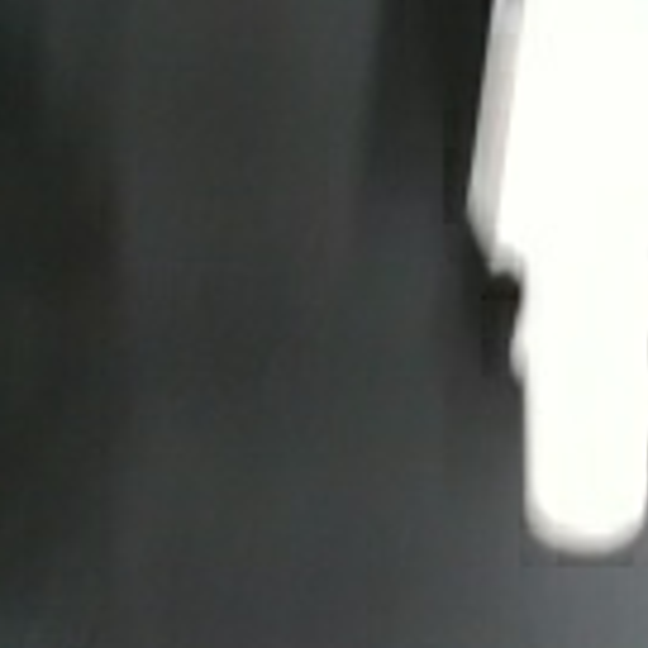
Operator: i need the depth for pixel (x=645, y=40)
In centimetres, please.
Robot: approximately 10.5 centimetres
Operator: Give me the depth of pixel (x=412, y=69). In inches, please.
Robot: approximately 5.6 inches
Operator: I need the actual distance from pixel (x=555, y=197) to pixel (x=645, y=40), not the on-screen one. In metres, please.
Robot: approximately 0.018 metres
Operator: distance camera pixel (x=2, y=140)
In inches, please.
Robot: approximately 5.9 inches
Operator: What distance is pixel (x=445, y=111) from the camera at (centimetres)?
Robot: approximately 14.3 centimetres
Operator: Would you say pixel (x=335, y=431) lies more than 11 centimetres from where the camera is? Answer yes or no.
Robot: yes
